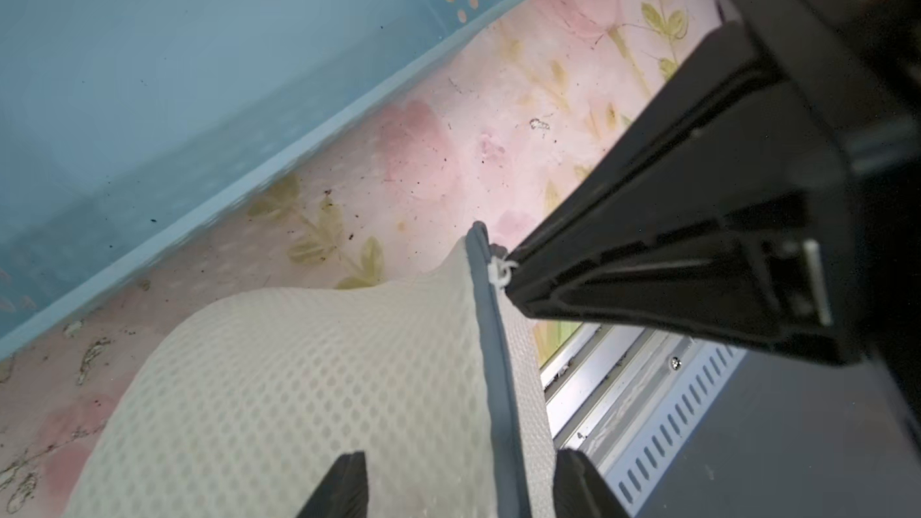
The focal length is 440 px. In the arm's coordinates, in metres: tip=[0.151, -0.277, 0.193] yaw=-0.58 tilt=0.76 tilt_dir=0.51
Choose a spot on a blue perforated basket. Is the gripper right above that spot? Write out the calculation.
Blue perforated basket: pixel (123, 23)
Going straight down, the gripper lands at: (337, 378)
Offset right in the picture ≈ -0.121 m
Offset up in the picture ≈ 0.175 m
Picture right, in the arm's axes = (cos(yaw), sin(yaw)) = (cos(-0.58), sin(-0.58)) = (0.836, -0.548)
Picture up, in the arm's axes = (-sin(yaw), cos(yaw)) = (0.548, 0.836)
Move = offset right × picture right + offset up × picture up = -0.121 × (0.836, -0.548) + 0.175 × (0.548, 0.836) = (-0.005, 0.213) m
Goal = tip + move = (0.151, -0.277) + (-0.005, 0.213) = (0.146, -0.064) m
Length of the move = √((-0.005)² + 0.213²) = 0.213 m
Lined up (within 0.02 m)? 0.213 ≥ 0.02, so no
